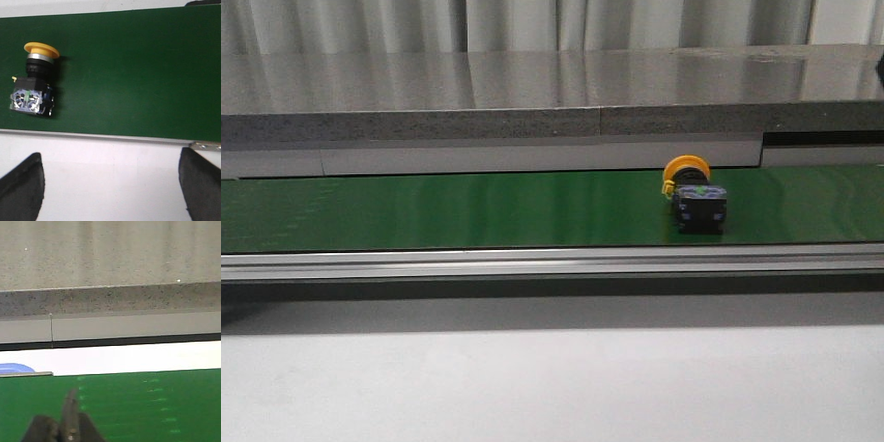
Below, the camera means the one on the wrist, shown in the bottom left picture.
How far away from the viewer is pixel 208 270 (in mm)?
624

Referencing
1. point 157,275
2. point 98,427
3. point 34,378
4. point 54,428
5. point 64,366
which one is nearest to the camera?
point 54,428

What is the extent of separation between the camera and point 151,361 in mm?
579

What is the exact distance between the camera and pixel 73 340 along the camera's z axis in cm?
60.9

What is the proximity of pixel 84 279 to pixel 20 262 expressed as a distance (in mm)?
127

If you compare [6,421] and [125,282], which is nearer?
[6,421]

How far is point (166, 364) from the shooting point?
573mm

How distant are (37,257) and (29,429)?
604 millimetres

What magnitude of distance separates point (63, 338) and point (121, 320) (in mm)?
87

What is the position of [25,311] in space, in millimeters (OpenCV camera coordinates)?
(-119, -28, 572)

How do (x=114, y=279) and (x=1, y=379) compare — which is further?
(x=114, y=279)

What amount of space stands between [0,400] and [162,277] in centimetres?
30.9

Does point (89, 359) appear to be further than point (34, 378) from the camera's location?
Yes

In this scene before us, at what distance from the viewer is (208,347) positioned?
612 millimetres

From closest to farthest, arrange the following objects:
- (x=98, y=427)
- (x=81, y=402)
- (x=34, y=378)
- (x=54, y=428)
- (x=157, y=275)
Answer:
(x=54, y=428)
(x=98, y=427)
(x=81, y=402)
(x=34, y=378)
(x=157, y=275)

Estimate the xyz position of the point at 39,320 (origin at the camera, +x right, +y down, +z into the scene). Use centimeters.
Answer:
(-10.0, -1.6, 58.4)

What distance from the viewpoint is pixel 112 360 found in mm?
583

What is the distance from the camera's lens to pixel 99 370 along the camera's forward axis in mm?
559

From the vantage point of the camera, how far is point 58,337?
0.602 m

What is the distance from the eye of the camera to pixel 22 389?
0.405 metres

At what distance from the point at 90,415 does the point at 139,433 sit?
0.046 m

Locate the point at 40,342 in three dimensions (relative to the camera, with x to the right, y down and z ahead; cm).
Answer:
(-10.3, 1.7, 60.6)
